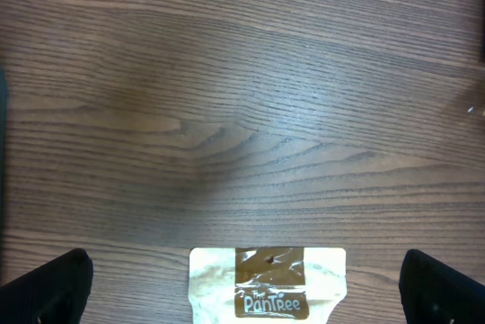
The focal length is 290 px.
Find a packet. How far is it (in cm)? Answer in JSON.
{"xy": [257, 284], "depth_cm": 28.0}
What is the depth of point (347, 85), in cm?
26.8
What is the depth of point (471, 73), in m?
0.275
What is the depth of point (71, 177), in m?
0.263
